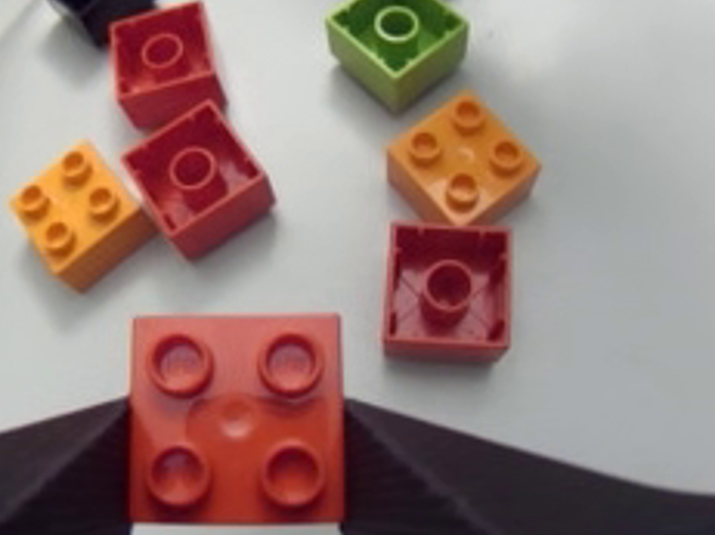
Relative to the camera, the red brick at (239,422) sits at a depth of 10.0 centimeters.
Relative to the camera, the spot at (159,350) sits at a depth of 9.9 centimeters.
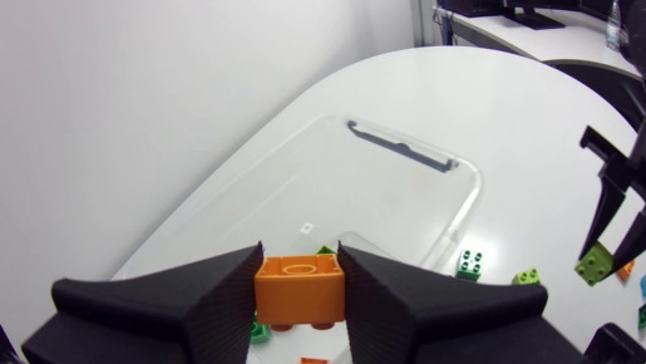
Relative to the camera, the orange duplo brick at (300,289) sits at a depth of 9.3 centimeters.
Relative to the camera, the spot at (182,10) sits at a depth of 40.7 centimeters.
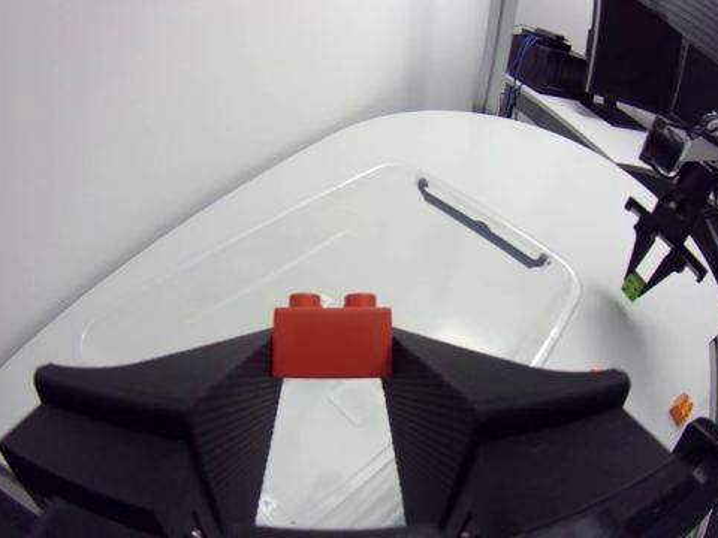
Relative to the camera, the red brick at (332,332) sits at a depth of 9.0 centimeters.
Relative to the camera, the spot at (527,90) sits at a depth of 106.3 centimeters.
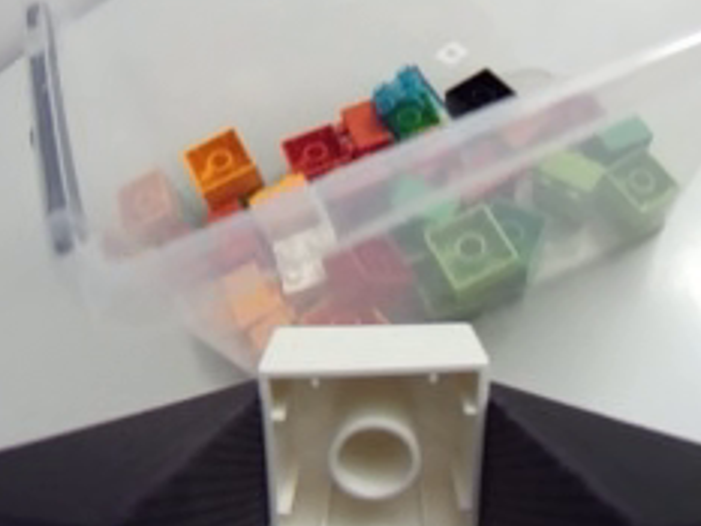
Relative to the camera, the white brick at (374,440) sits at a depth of 9.9 centimeters.
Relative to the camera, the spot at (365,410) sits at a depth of 9.7 centimeters.
